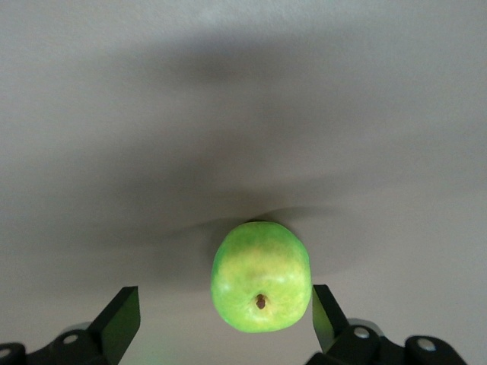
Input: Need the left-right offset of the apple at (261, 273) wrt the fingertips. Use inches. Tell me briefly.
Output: Around 0.9 in to the right.
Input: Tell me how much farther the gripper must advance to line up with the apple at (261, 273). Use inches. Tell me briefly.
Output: Still 1.4 in.
